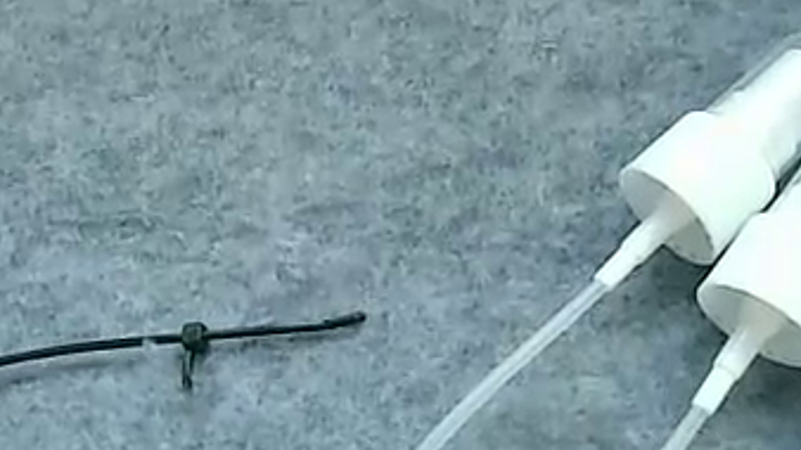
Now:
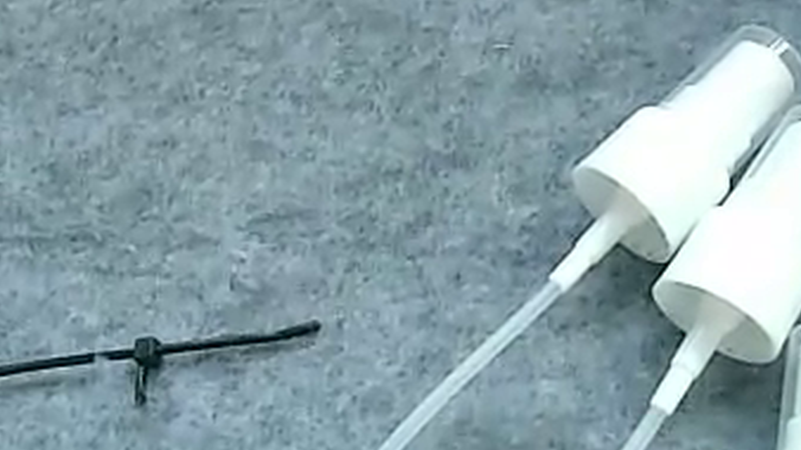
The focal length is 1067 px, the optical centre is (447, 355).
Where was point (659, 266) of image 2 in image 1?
[704, 268]
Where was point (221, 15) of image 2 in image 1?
[272, 7]
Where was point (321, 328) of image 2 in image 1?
[366, 318]
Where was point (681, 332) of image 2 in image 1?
[723, 334]
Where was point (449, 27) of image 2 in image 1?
[498, 25]
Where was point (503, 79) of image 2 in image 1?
[551, 79]
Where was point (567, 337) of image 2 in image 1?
[609, 334]
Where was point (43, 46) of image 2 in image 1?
[96, 33]
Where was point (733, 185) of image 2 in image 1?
[778, 191]
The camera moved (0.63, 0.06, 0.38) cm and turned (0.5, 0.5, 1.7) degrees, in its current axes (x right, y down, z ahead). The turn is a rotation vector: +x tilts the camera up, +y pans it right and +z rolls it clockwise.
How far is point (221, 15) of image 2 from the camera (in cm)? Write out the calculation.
In image 1: (272, 7)
Lens distortion: small
Without the rotation = (272, 7) rotated by (-0.5, -0.5, -1.7) degrees = (253, 22)
Parallax in x = 253 - 221 = 32 px
Pixels from centre = 253 - 447 = -194 px
Depth = (focal length · move right - pixels from centre · move ahead) / parallax = (1067 · 0.63 - (-194) · 0.38) / 32 = (672.21 - (-73.72)) / 32 = 745.93 / 32 = 23.3 cm
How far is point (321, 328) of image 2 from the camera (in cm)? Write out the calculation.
In image 1: (366, 318)
Lens distortion: small
Without the rotation = (366, 318) rotated by (-0.5, -0.5, -1.7) degrees = (356, 330)
Parallax in x = 356 - 321 = 35 px
Pixels from centre = 356 - 447 = -91 px
Depth = (focal length · move right - pixels from centre · move ahead) / parallax = (1067 · 0.63 - (-91) · 0.38) / 35 = (672.21 - (-34.58)) / 35 = 706.79 / 35 = 20.2 cm
